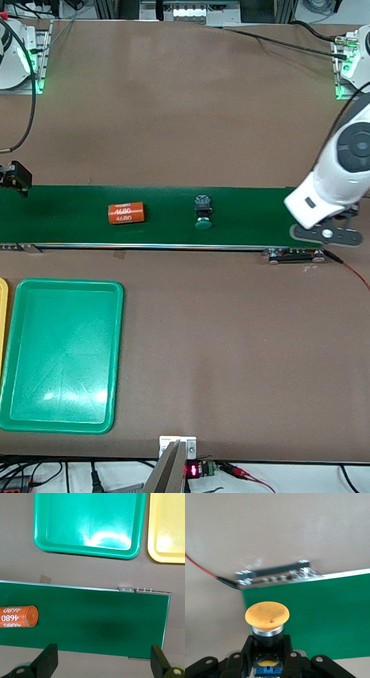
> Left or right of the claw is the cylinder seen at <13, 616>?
Left
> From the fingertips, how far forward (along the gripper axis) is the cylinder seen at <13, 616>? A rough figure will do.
6 inches
